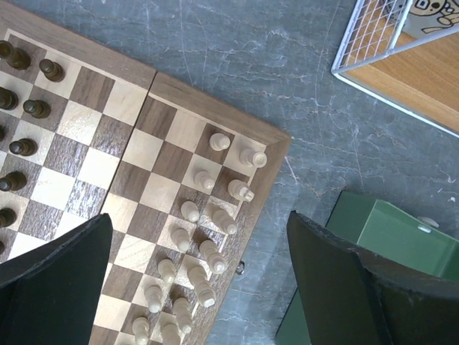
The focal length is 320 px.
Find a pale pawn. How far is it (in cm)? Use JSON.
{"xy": [208, 247], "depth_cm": 30.7}
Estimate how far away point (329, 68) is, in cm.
34.4
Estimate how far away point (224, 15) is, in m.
0.315
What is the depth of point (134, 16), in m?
0.299
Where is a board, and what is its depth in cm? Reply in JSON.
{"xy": [122, 135], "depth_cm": 28.6}
